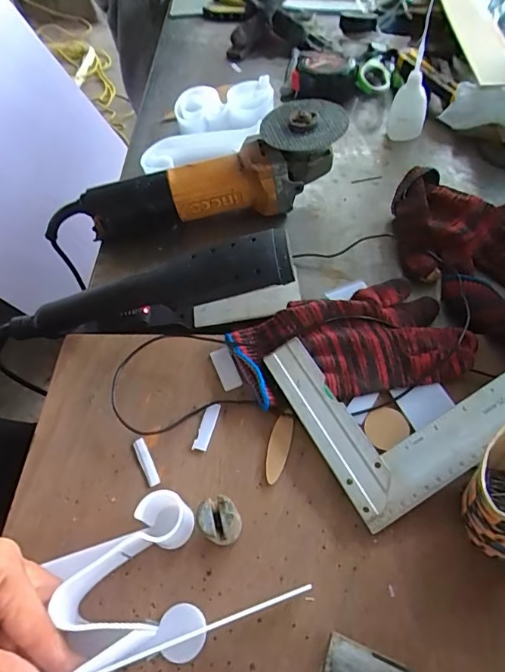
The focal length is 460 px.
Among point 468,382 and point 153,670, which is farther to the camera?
point 468,382

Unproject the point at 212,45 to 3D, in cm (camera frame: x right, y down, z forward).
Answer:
(-6.3, -45.3, 69.4)

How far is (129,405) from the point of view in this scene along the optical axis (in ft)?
1.25

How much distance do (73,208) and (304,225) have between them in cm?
24.4

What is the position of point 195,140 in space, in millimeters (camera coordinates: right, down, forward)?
(-67, -231, 532)

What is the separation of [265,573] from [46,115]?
1.45 m

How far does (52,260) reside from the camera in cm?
134.6

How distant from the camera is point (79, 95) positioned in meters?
1.44

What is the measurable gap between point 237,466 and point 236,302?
0.15 metres

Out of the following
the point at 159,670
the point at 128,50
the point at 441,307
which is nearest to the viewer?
the point at 159,670

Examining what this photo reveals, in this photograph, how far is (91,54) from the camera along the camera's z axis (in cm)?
189.9

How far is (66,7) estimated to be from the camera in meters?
1.98

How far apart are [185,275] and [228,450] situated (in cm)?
14.9

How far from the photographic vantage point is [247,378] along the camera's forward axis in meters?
0.38

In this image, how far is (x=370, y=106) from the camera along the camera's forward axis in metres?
0.61

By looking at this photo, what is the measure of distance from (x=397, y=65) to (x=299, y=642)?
2.247 ft

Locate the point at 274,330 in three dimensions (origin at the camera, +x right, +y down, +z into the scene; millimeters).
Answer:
(19, -5, 392)

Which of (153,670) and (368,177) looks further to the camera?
(368,177)

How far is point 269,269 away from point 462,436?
0.19 meters

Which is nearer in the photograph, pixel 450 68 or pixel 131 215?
pixel 131 215

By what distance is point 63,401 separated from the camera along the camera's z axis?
0.39m

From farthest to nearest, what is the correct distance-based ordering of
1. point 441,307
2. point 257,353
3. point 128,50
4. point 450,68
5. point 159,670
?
point 128,50 > point 450,68 > point 441,307 > point 257,353 > point 159,670

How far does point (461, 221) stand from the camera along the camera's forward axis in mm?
465
